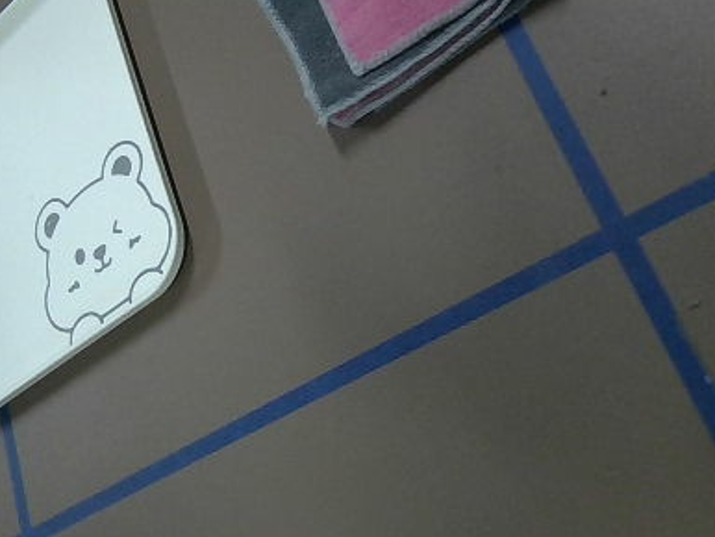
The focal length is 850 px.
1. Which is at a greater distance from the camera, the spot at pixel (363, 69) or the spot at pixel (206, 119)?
the spot at pixel (206, 119)
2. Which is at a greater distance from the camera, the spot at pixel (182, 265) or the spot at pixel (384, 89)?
the spot at pixel (182, 265)
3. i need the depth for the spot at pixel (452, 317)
383mm
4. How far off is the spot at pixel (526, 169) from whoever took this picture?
374mm
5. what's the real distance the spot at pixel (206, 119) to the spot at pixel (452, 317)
194mm
